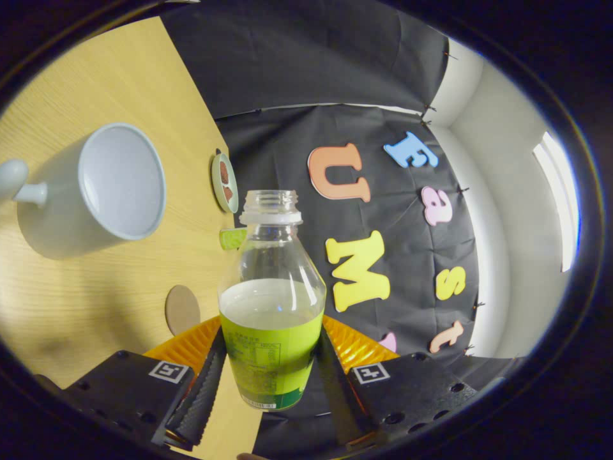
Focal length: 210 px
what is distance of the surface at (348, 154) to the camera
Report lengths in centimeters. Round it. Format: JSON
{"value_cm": 89}

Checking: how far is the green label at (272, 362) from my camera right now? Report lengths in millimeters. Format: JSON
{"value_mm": 92}

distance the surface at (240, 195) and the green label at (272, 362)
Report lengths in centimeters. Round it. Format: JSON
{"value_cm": 76}

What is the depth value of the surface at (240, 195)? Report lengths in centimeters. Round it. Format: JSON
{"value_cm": 77}

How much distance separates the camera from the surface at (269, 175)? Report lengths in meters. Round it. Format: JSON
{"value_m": 0.80}

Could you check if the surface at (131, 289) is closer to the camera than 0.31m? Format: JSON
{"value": true}

